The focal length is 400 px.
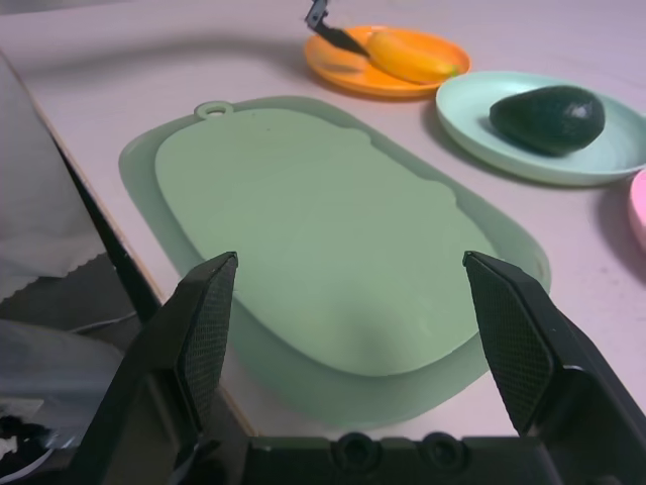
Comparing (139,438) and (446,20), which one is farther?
(446,20)

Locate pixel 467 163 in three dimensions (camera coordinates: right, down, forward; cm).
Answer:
(12.8, -6.7, 33.8)

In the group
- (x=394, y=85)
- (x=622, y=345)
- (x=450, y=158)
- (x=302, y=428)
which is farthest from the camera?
(x=394, y=85)

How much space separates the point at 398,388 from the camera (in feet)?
0.63

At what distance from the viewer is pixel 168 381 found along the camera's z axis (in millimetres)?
80

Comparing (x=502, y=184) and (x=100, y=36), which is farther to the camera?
(x=100, y=36)

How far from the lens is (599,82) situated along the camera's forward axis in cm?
46.8

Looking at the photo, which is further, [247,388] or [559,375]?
[247,388]

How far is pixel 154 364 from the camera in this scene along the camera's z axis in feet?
0.26

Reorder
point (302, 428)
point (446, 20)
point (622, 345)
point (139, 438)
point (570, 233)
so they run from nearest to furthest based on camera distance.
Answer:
point (139, 438)
point (302, 428)
point (622, 345)
point (570, 233)
point (446, 20)

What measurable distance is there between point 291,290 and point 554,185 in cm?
23.8

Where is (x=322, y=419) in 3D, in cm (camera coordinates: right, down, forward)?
(0.2, 8.1, 18.0)

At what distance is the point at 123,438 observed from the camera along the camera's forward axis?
6.6cm

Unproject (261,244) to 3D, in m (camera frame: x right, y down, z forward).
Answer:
(-0.036, 0.001, 0.259)

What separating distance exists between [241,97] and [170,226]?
0.20 meters

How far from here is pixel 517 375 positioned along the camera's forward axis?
0.303ft

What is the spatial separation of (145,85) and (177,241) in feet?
0.82

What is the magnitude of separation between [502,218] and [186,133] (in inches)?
10.59

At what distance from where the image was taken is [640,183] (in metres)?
0.29

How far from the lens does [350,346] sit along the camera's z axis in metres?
0.21

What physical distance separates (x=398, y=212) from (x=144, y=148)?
216 millimetres

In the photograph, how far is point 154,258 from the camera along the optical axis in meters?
0.25

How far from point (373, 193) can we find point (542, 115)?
160 mm
